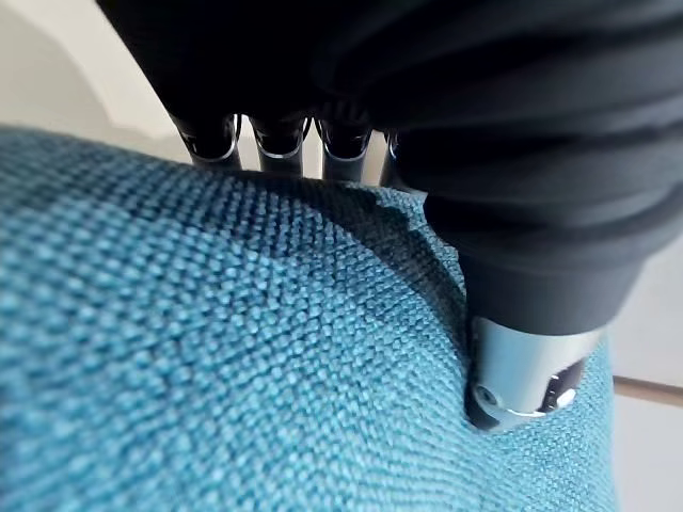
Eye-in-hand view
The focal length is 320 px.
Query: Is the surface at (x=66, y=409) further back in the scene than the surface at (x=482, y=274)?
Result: no
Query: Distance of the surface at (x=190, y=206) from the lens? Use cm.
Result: 7
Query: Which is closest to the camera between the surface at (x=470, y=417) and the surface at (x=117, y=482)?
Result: surface at (x=117, y=482)
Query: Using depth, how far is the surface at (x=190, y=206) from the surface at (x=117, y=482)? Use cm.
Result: 5
